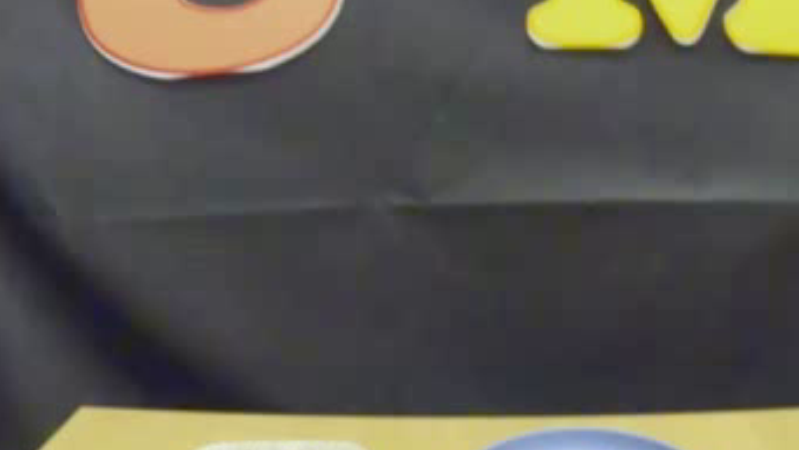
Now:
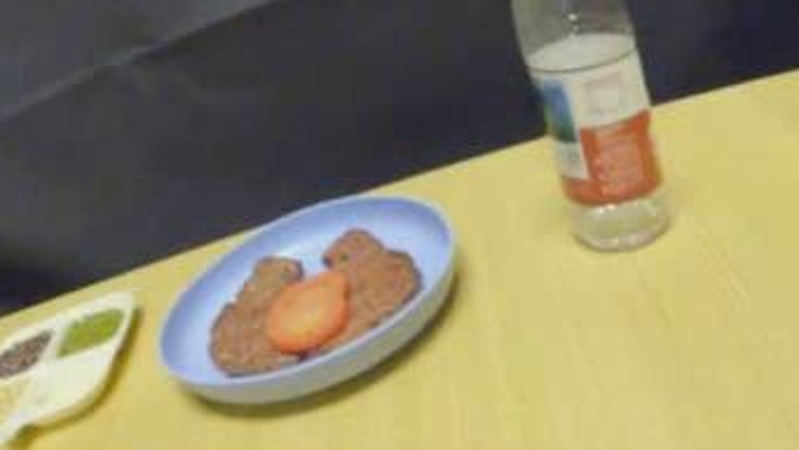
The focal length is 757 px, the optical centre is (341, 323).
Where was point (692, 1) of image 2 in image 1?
out of view
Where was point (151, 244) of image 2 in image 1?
[343, 394]
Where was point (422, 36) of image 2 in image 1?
[659, 284]
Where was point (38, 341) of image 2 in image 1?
out of view
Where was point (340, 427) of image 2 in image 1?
out of view
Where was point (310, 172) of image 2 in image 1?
[512, 373]
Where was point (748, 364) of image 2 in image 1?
out of view
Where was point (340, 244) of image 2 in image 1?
out of view
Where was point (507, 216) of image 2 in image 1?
out of view
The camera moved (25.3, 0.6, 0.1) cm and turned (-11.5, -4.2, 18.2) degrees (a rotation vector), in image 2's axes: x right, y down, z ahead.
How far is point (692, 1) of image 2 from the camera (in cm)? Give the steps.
In image 1: out of view, so can't triangulate
Depth by eye ≈ 62.0 cm
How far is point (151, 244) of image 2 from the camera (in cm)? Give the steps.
In image 1: (343, 394)
Lens distortion: too large to triangulate
Depth by eye ≈ 80.7 cm
